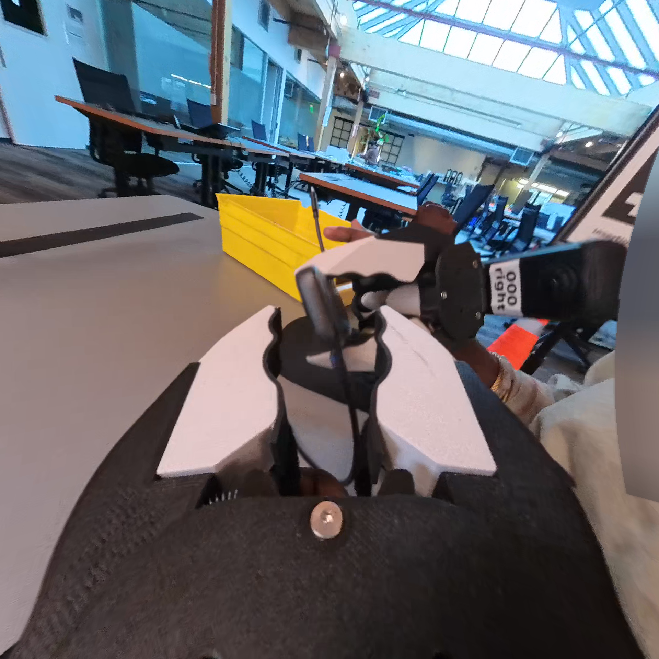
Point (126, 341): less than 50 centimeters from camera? yes
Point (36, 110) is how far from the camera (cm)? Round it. approximately 348 centimeters
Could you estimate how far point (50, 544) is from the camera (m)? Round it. approximately 0.15 meters
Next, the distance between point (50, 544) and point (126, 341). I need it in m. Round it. approximately 0.18 meters
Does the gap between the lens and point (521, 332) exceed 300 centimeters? no
